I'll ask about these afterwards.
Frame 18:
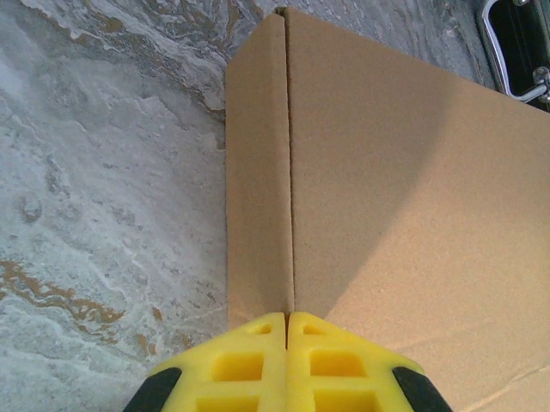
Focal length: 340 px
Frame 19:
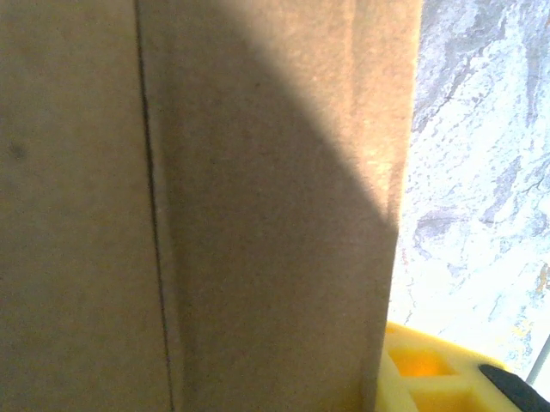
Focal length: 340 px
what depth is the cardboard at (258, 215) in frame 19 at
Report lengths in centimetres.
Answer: 5.2 centimeters
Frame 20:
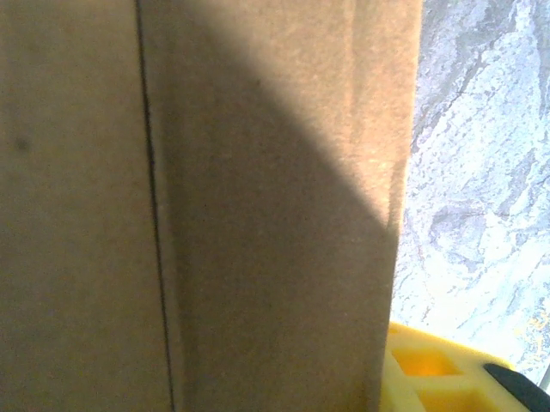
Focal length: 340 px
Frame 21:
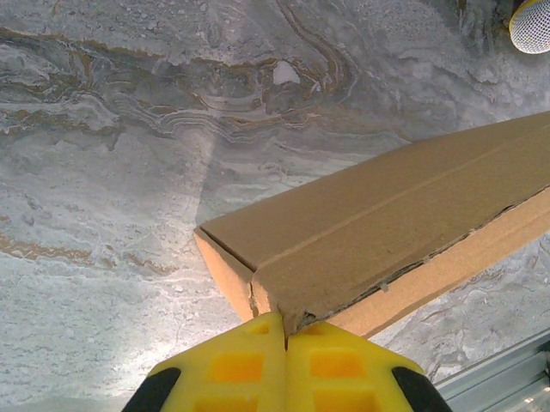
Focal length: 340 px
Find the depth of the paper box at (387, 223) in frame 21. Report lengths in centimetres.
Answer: 12.1 centimeters
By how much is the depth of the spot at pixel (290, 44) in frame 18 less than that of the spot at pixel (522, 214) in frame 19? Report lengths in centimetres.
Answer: 7.4 centimeters
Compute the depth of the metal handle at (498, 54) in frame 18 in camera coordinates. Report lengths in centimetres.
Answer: 30.1 centimeters
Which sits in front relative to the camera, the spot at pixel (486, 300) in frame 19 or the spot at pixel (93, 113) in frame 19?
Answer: the spot at pixel (93, 113) in frame 19
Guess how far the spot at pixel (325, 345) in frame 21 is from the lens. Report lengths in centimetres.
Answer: 7.1 centimeters
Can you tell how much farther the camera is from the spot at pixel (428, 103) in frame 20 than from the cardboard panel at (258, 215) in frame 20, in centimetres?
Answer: 11.8 centimeters
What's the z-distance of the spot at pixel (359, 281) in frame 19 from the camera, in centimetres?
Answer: 5.7 centimeters
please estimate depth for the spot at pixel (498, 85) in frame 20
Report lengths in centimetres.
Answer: 16.4 centimeters
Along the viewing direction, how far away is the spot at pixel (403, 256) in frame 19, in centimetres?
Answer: 18.8 centimeters
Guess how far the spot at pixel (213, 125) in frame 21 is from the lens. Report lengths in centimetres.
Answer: 23.7 centimeters
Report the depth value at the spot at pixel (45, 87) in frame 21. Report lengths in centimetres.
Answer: 20.1 centimeters
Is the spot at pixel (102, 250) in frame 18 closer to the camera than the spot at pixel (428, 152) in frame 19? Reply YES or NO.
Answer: YES
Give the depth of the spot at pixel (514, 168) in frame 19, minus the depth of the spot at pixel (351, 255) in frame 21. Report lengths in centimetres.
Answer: 6.2 centimeters
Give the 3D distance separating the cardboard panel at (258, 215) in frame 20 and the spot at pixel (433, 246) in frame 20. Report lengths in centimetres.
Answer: 16.1 centimeters
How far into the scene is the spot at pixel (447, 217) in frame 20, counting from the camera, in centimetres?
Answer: 18.1 centimeters
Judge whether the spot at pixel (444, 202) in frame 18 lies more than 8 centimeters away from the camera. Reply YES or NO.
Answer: YES
